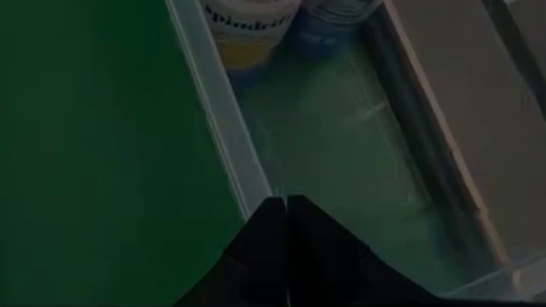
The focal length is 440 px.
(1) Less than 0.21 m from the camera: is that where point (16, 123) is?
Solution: no
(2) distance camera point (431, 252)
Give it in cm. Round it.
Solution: 33 cm
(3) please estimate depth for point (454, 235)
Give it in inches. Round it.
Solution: 13 in
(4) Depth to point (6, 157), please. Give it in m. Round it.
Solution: 0.27 m
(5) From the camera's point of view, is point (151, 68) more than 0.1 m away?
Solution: yes
